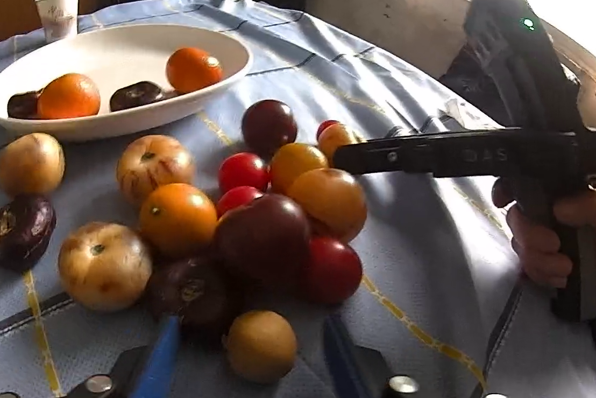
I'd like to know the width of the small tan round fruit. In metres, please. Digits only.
0.028

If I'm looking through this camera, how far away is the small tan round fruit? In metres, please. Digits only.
0.116

